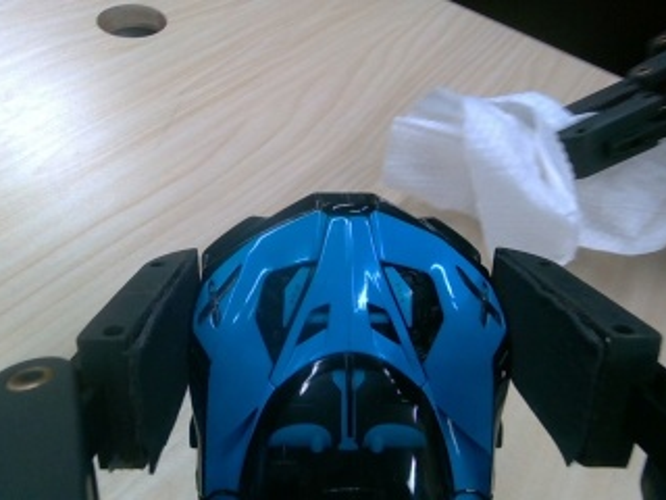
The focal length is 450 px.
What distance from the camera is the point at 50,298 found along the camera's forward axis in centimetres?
18.2

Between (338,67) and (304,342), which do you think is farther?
(338,67)

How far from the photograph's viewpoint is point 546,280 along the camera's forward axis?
0.269ft

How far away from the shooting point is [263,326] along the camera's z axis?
0.077 metres

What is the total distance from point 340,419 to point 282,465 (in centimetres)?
1.1

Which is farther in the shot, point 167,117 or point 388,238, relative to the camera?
point 167,117

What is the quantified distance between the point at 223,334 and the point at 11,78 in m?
0.281

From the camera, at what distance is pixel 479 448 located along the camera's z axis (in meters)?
0.077

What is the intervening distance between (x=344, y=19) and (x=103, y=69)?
0.655 feet

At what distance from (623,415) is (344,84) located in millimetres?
287

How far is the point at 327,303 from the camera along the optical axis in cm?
7.7

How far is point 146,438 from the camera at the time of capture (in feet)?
0.221

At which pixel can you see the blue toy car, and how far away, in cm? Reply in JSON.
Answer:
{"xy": [350, 353], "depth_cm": 7.4}

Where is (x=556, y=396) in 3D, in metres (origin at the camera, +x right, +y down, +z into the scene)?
(0.037, 0.024, 0.077)

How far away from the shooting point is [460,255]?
0.280 ft

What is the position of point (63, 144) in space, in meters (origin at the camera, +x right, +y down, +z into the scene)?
(-0.147, -0.058, 0.235)

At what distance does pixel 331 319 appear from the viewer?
3.00 inches

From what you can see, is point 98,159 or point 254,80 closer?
point 98,159
